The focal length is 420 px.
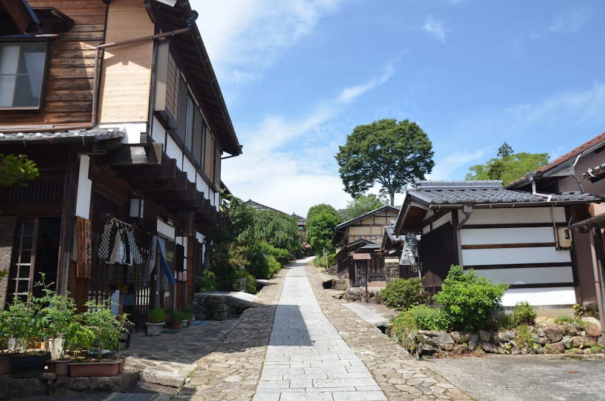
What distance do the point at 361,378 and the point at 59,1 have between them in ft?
35.1

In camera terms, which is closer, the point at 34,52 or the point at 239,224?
the point at 34,52

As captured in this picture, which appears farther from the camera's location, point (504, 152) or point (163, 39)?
point (504, 152)

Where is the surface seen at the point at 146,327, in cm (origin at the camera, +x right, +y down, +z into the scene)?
(-459, 372, 1234)

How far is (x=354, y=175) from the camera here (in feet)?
187

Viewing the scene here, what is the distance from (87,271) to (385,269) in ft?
80.5

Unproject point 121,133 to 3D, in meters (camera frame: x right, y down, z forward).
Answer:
(-3.63, -1.34, 8.43)

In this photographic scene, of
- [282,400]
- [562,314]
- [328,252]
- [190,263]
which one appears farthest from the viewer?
[328,252]

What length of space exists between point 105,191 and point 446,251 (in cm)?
907

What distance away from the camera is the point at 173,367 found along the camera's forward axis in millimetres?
8281

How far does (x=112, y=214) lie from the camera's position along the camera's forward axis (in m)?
9.95

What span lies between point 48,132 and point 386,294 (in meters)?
12.0

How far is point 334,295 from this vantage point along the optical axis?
26.8 metres

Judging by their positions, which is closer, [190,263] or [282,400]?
[282,400]

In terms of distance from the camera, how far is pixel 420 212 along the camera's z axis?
46.0 feet

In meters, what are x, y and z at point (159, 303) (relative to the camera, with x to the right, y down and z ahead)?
(-4.62, 3.31, 13.57)

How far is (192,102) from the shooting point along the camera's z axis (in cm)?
1308

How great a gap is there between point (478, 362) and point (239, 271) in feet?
59.0

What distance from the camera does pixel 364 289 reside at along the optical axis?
982 inches

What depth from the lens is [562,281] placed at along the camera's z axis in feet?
35.7

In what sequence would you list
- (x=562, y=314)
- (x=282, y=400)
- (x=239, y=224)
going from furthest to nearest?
(x=239, y=224) > (x=562, y=314) > (x=282, y=400)

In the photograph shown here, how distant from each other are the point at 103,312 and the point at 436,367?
6.34 metres

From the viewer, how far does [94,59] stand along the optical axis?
31.2ft
